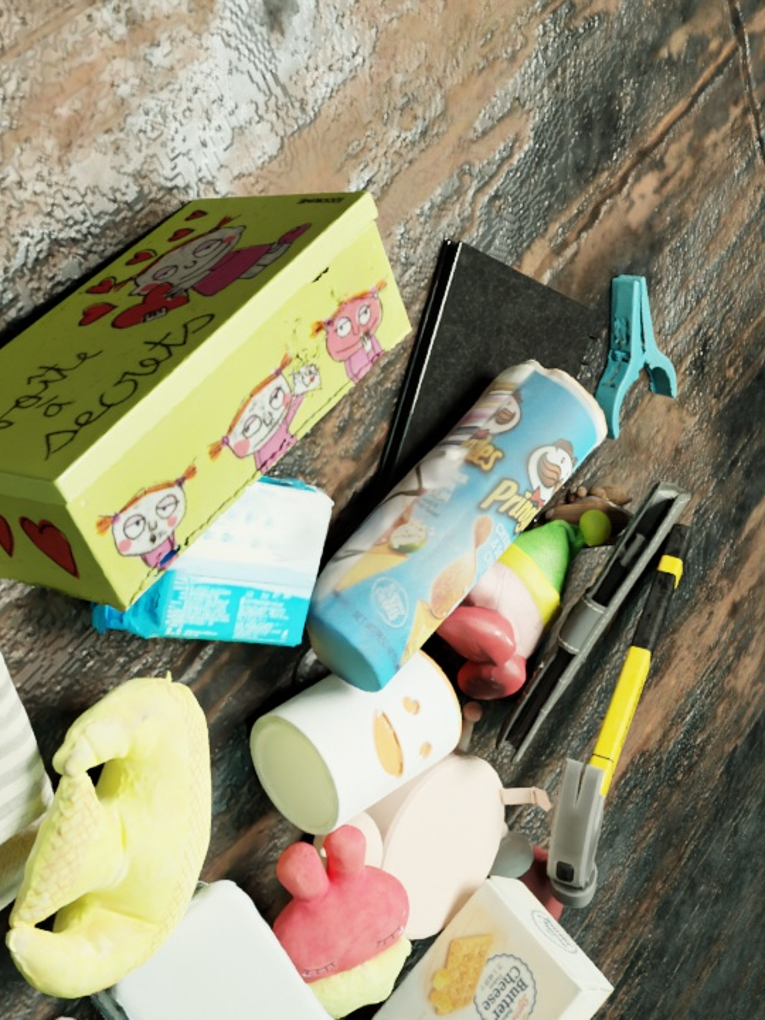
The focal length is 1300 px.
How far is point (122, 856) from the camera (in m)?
0.648
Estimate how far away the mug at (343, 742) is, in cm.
80.0
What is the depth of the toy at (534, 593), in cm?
86.8
